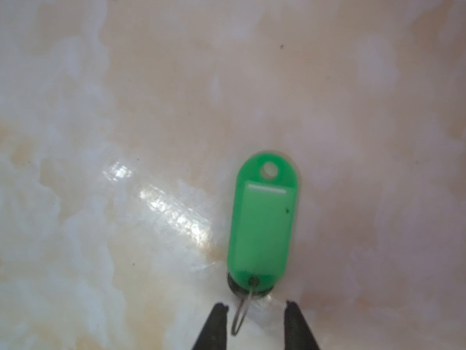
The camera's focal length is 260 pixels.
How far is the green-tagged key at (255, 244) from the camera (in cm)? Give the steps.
Real span ≈ 2.2 cm
Edge pixels: (229, 241), (288, 248)
Span in the image = √((288 - 229)² + (248 - 241)²) = 59 px
Distance = focal length · real span / span in the image = 260 · 2.2 / 59 = 9.7 cm
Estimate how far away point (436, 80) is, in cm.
8.5
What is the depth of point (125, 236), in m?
0.104
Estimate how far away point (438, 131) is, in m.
0.088
